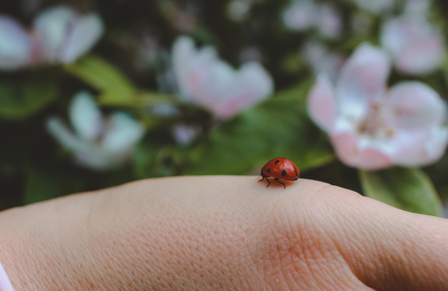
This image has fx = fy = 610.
Operator: How wide does the flower center measure in cm? A rough figure will do.
Robot: 1 cm
Operator: Depth estimate for the green leaf at (263, 138), please.
A) 9 cm
B) 16 cm
Robot: B) 16 cm
Operator: Let me know the depth of the flower center.
A) 11 cm
B) 7 cm
C) 17 cm
D) 4 cm
Robot: C) 17 cm
